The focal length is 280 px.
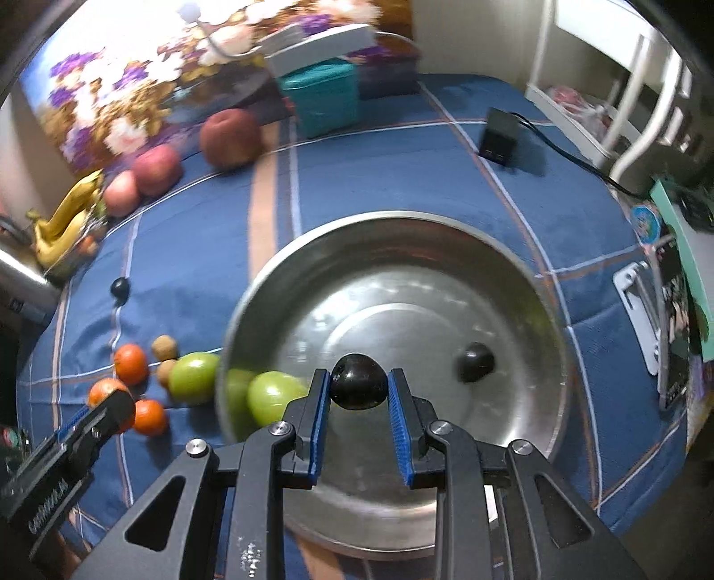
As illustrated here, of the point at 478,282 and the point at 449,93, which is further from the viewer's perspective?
the point at 449,93

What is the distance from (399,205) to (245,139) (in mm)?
192

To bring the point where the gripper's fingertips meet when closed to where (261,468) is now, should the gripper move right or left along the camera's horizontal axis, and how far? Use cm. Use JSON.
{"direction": "left", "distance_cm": 2.6}

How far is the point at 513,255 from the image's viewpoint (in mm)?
167

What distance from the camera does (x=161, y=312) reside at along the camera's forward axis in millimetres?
224

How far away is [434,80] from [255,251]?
0.40m

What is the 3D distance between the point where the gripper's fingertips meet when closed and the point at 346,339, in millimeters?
70

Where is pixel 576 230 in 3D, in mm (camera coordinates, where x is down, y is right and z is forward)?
(-77, 223, 202)

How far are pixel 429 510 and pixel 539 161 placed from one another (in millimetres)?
365

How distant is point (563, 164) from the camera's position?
9.22 inches

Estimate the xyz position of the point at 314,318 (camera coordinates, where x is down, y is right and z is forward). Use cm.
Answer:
(0.9, -3.1, 20.4)

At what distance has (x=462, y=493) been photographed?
51mm

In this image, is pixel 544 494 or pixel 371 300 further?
pixel 371 300

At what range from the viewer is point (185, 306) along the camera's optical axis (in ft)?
0.72

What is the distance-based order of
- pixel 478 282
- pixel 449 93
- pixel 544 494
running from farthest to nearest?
1. pixel 449 93
2. pixel 478 282
3. pixel 544 494

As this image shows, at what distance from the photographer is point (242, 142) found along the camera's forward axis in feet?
0.81

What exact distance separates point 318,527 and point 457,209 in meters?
0.27

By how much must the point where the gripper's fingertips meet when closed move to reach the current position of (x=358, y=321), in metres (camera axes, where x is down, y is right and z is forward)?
(-0.026, 0.001, 0.071)

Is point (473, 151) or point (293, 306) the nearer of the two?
point (293, 306)

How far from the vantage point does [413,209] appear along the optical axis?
0.22 m

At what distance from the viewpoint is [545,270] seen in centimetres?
19.0

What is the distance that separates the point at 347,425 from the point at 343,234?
13.6 cm

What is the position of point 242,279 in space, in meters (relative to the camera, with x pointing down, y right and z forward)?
(-0.024, -0.096, 0.219)

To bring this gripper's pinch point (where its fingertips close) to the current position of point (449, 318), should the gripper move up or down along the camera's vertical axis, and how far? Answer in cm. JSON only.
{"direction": "up", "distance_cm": 2.8}

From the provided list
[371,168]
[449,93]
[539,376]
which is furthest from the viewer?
[449,93]

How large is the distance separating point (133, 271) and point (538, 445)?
43.1cm

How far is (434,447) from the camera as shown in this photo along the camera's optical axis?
7.2 centimetres
